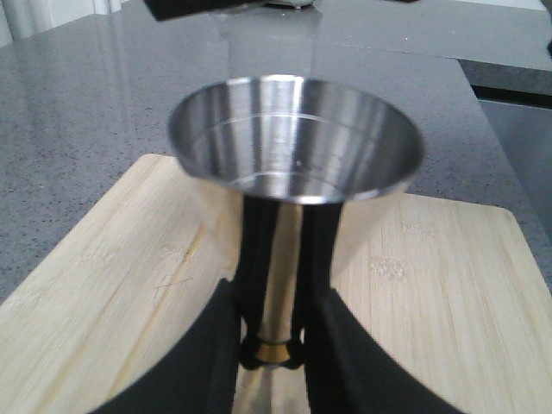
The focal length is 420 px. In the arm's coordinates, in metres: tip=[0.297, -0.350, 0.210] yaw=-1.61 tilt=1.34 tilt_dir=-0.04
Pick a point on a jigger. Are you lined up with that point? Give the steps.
Jigger: pixel (296, 161)
Where the gripper would land if lowered vertically: (270, 396)
Gap right in the image ≈ 0.004 m
Gap up in the image ≈ 0.019 m
Image right, in the arm's axes = (cos(yaw), sin(yaw)) = (cos(-1.61), sin(-1.61)) = (-0.039, -0.999)
Image up, in the arm's axes = (-sin(yaw), cos(yaw)) = (0.999, -0.039)
Move = gap right · image right + gap up · image up = 0.004 · (-0.039, -0.999) + 0.019 · (0.999, -0.039) = (0.019, -0.005) m
Goal = tip + move = (0.297, -0.350) + (0.019, -0.005) = (0.316, -0.355) m
Distance to move = √(0.019² + (-0.005)²) = 0.01965 m
Lined up (within 0.02 m)? 0.01965 < 0.02, so yes
